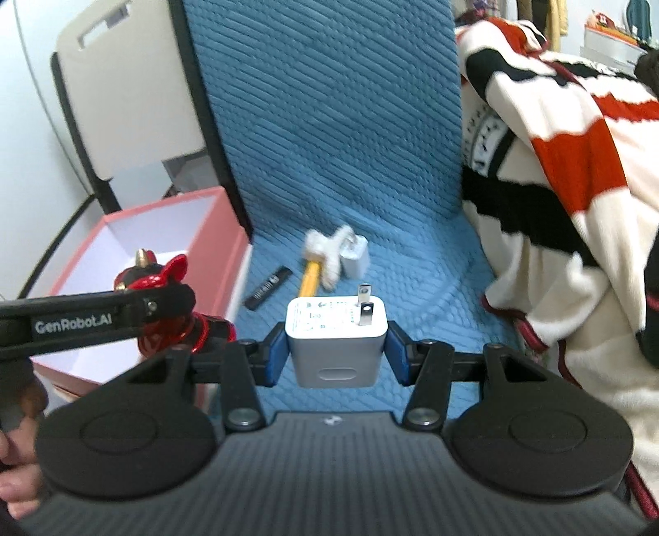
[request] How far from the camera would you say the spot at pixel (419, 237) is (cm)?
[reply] 47.6 centimeters
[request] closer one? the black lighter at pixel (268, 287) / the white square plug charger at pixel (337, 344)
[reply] the white square plug charger
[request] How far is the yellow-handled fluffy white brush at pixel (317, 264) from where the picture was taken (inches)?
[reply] 17.8 inches
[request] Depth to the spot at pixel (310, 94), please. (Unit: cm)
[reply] 38.5 centimeters
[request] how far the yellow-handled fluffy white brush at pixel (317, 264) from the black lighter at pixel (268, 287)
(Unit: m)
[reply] 0.081 meters
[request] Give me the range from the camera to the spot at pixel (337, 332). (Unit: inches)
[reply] 5.0 inches
